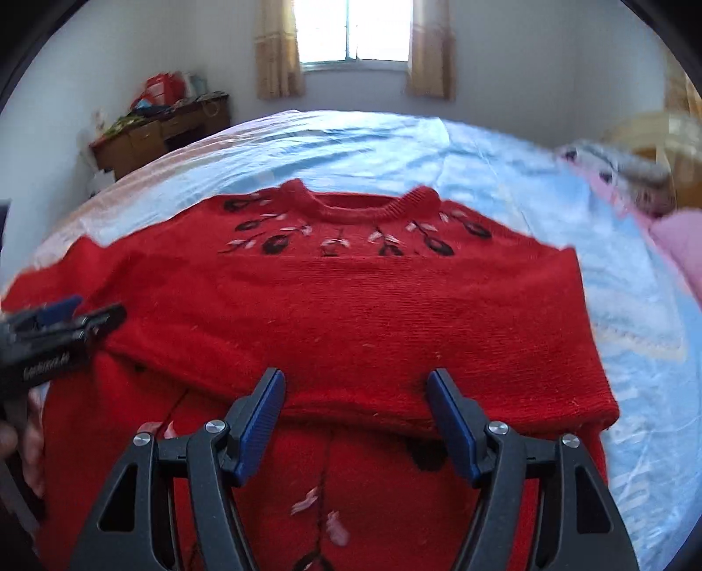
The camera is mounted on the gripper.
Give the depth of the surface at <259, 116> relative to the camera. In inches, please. 70.9
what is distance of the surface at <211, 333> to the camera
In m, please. 0.135
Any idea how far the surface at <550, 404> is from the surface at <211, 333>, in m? 0.178
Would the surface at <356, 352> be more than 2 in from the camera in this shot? Yep.
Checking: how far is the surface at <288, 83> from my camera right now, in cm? 151.1
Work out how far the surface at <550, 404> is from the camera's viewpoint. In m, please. 0.095
